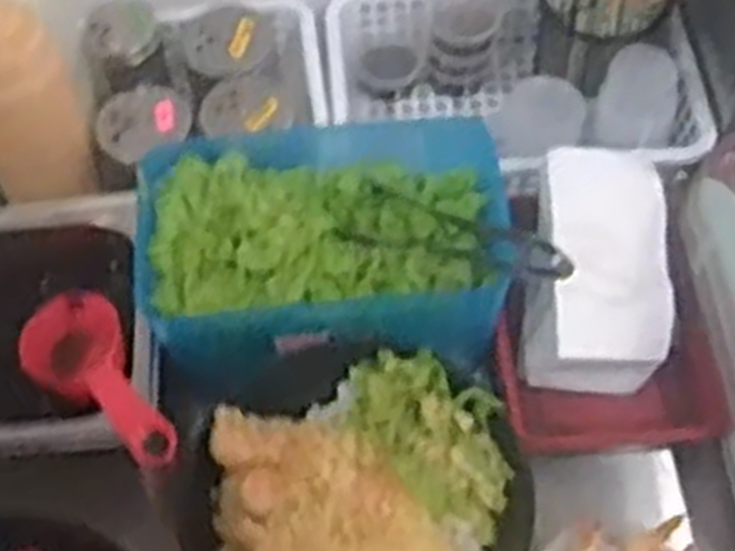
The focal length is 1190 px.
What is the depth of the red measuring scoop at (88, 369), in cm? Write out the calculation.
Edge pixels: (25, 323), (177, 448)
Physical span ≈ 11.6 cm
Span in the image = √((177 - 25)² + (448 - 323)²) = 197 px
Distance = focal length · physical span / span in the image = 1190 · 11.6 / 197 = 70.1 cm
